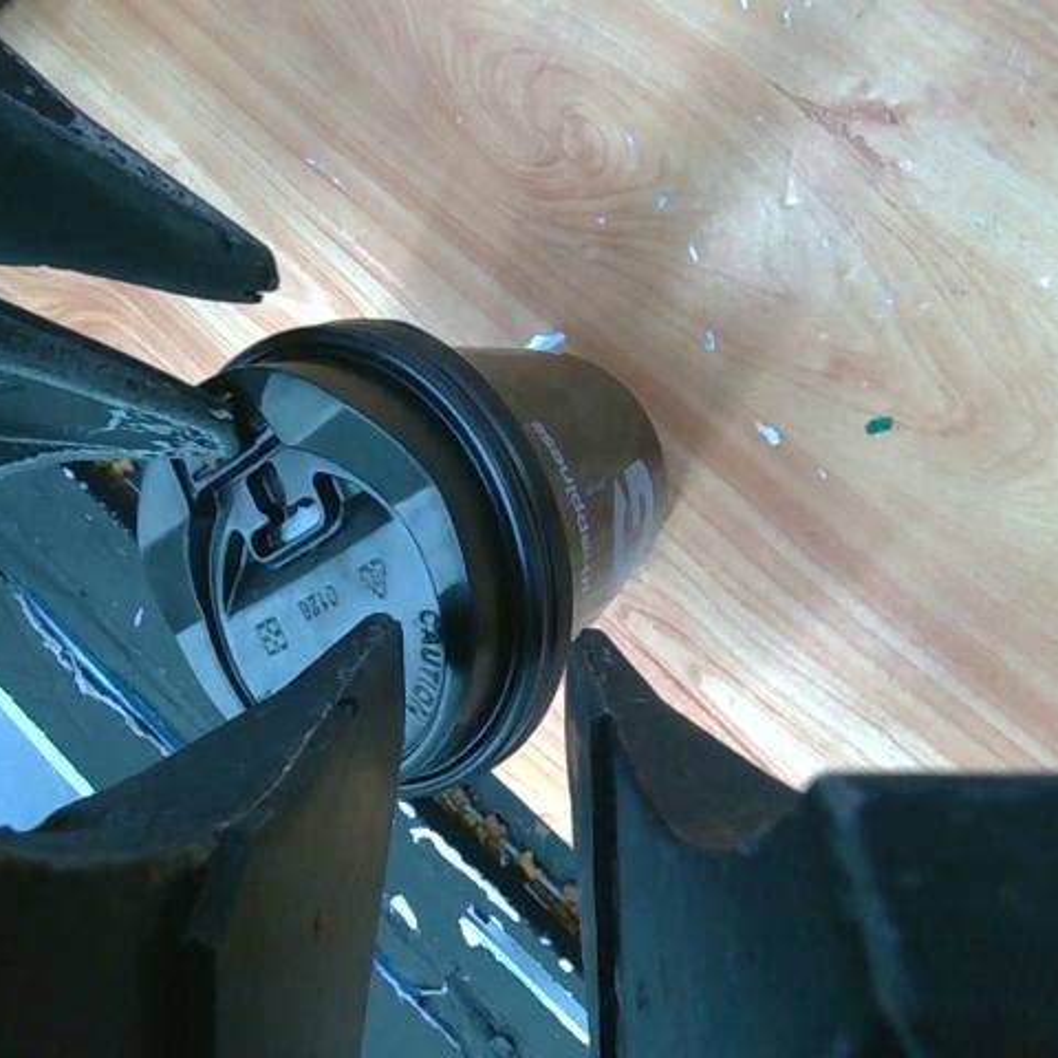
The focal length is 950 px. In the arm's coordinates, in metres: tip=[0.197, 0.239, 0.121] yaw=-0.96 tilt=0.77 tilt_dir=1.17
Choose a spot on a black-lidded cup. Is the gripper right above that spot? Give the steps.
Black-lidded cup: pixel (435, 497)
Going straight down, the gripper lands at: (483, 636)
Error right in the picture ≈ -0.007 m
Error up in the picture ≈ 0.023 m
Picture right, in the arm's axes = (cos(yaw), sin(yaw)) = (cos(-0.96), sin(-0.96)) = (0.574, -0.819)
Picture up, in the arm's axes = (-sin(yaw), cos(yaw)) = (0.819, 0.574)
Move = error right · picture right + error up · picture up = -0.007 · (0.574, -0.819) + 0.023 · (0.819, 0.574) = (0.015, 0.019) m
New position = tip + move = (0.197, 0.239) + (0.015, 0.019) = (0.212, 0.258) m
Length of the move = √(0.015² + 0.019²) = 0.024 m
Lined up (within 0.02 m)? 0.024 ≥ 0.02, so no
